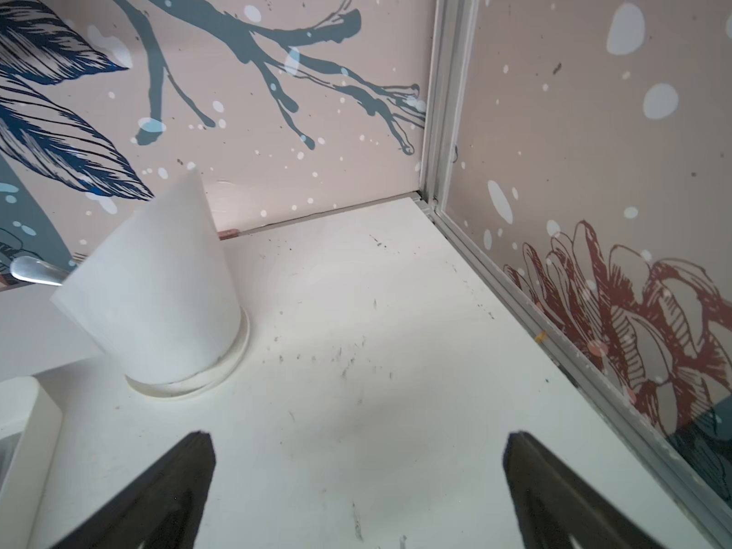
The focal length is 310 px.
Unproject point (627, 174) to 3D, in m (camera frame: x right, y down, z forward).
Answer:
(0.238, -0.085, 0.291)

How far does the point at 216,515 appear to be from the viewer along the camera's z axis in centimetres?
22.2

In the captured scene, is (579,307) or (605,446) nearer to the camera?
(605,446)

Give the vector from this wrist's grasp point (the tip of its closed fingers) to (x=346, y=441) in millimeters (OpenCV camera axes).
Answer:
(-14, 82, 166)

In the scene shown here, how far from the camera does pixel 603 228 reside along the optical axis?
325 millimetres

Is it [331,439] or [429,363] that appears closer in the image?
[331,439]

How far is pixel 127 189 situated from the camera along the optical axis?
0.40m

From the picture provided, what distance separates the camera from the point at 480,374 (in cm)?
31.0

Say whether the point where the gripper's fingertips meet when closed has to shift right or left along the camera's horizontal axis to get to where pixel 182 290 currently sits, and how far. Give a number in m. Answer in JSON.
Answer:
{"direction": "left", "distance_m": 0.137}

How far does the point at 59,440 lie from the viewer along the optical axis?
25.2cm

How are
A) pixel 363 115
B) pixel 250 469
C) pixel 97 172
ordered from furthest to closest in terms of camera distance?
pixel 363 115
pixel 97 172
pixel 250 469

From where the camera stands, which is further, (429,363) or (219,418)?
(429,363)

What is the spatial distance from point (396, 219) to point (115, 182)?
0.40 m

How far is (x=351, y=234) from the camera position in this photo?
46.5 centimetres

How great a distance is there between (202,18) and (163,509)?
17.39 inches

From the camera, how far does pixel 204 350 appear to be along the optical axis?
270mm

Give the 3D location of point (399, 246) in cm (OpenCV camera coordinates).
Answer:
(4.8, -3.7, 44.7)

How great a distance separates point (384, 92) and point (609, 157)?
305 mm

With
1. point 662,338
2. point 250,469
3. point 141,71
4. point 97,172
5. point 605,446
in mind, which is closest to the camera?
point 250,469

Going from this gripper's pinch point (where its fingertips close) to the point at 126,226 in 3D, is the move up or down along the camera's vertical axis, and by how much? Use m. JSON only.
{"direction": "up", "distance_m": 0.078}

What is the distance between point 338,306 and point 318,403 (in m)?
0.11

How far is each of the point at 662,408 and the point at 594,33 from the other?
332 mm

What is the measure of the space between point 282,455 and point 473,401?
0.574ft

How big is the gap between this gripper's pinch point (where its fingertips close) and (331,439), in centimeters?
18.8

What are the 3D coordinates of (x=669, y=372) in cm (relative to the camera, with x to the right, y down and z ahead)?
(28.0, 8.5, 29.7)

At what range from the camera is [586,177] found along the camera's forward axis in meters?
0.33

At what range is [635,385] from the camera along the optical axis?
32.6cm
